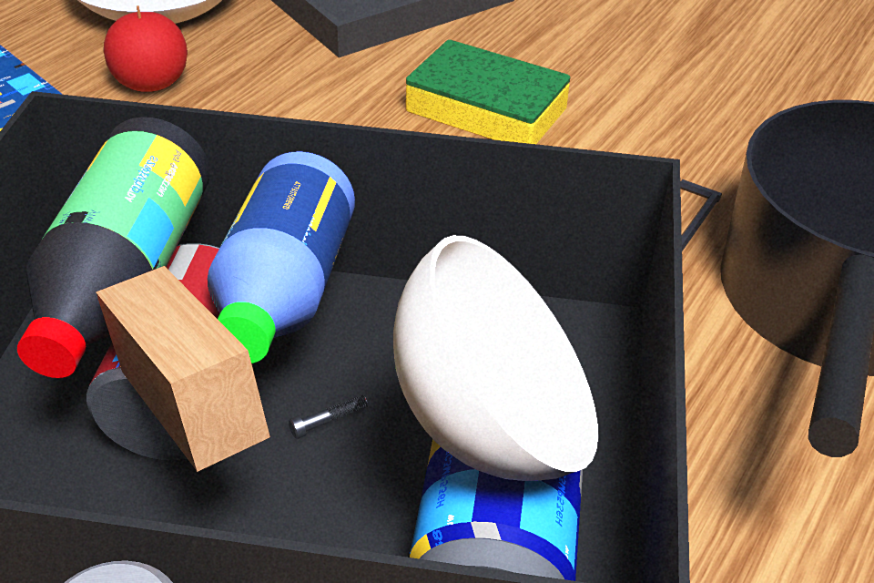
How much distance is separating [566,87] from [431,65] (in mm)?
110

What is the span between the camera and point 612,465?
0.621 m

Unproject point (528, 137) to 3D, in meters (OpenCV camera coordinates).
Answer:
(0.071, -0.119, 0.840)

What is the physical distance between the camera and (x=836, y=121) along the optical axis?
0.748m

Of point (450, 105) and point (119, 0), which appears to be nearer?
point (450, 105)

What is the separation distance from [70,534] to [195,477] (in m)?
0.154

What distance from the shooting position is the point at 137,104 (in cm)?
67.1

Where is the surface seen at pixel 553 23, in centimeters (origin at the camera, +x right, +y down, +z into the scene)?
(10.7, -24.6, 100.1)

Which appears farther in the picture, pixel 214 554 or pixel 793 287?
pixel 793 287

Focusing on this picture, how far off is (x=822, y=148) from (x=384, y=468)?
0.388m

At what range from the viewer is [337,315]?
70.6 centimetres

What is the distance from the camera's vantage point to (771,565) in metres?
0.578

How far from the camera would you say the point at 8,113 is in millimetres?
846

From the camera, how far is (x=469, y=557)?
19.14 inches

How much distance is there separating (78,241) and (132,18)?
0.366 metres

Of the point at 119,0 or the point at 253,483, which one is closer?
the point at 253,483

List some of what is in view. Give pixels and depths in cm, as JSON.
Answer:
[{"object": "hex key", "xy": [704, 209], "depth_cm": 79.1}, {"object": "bowl", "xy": [497, 363], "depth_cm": 55.0}]

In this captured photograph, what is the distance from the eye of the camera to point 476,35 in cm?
98.1
